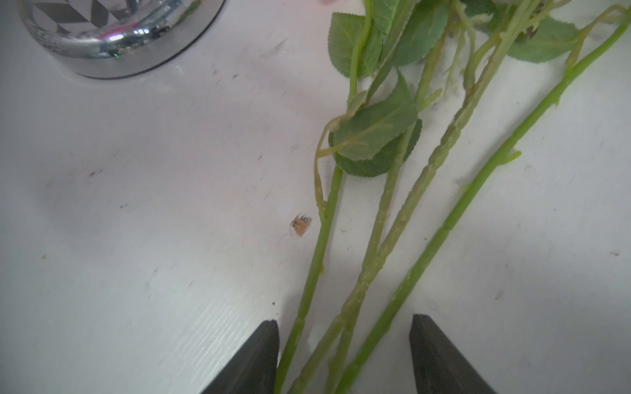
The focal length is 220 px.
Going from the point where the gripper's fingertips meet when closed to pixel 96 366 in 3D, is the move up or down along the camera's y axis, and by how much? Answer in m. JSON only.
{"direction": "down", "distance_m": 0.023}

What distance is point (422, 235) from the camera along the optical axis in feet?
0.35

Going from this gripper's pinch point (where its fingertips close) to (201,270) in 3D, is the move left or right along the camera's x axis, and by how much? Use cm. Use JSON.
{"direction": "left", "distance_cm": 6.4}

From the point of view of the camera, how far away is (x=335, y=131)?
10.8cm

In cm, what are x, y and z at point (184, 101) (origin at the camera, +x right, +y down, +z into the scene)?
(-8.6, -5.8, 14.0)

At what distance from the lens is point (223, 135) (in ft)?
0.43

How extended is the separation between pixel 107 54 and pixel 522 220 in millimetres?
252

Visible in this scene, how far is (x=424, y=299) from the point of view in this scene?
10.0 centimetres

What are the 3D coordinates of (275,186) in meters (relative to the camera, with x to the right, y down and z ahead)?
(-0.024, -0.007, 0.119)

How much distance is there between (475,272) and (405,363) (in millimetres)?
49

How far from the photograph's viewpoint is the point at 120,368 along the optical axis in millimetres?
104

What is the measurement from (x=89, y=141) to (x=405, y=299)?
20.2cm

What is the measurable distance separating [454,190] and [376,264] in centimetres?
5.2

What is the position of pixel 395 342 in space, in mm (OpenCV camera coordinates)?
(33, 58, 97)

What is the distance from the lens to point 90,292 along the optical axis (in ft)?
0.38

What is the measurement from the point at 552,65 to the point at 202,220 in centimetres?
20.9

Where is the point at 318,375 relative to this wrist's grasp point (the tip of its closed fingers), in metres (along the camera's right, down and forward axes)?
(-0.006, 0.021, 0.002)

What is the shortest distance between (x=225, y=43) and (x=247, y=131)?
6.7 cm

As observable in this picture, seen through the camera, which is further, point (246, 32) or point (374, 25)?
point (246, 32)

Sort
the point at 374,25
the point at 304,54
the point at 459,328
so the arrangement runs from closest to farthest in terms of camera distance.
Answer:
1. the point at 459,328
2. the point at 374,25
3. the point at 304,54

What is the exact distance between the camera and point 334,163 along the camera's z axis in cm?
12.0

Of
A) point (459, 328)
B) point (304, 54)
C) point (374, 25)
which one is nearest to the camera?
point (459, 328)

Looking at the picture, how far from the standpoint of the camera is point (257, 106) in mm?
134

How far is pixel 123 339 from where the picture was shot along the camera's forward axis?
107mm

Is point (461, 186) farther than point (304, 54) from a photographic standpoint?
No

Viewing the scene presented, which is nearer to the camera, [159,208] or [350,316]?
[350,316]

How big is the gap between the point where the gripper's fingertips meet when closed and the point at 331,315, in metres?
0.007
